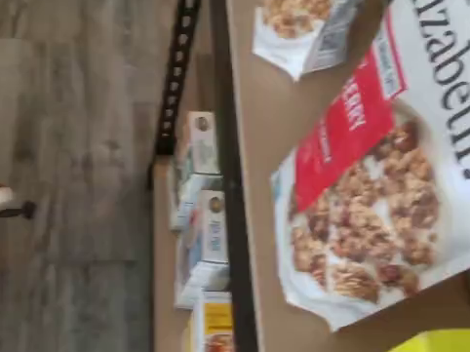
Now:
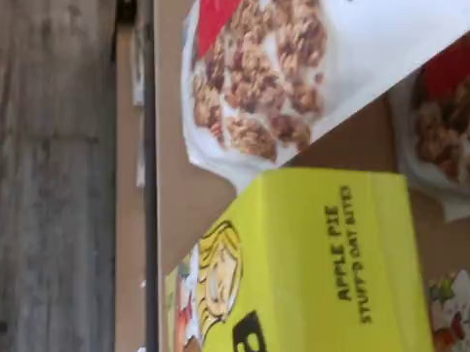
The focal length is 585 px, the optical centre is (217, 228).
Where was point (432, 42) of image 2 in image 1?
out of view
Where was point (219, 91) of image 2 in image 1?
[324, 242]
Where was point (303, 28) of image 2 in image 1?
[417, 197]
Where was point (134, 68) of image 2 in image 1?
[171, 195]
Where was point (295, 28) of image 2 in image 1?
[409, 196]
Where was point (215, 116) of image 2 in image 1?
[318, 263]
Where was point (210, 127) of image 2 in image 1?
[311, 272]
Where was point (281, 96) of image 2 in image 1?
[391, 250]
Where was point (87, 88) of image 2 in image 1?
[124, 216]
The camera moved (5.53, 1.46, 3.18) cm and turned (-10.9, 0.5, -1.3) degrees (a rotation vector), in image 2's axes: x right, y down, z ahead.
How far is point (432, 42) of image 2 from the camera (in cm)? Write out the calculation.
Same point in image 1: out of view, so can't triangulate
Depth ≈ 18.2 cm
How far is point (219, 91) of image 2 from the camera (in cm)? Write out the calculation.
Same point in image 1: (324, 242)
Lens distortion: small
Without the rotation = (324, 242) rotated by (10.9, -0.5, 1.3) degrees = (321, 132)
Disparity in x = 321 − 219 = 102 px
Pixels from centre = 321 − 217 = 104 px
Depth = (focal length × move right − pixels from centre × move ahead) ÷ disparity = (585 × 5.53 − 104 × 3.18) ÷ 102 = (3235.05 − 330.72) ÷ 102 = 2904.33 ÷ 102 = 28.5 cm
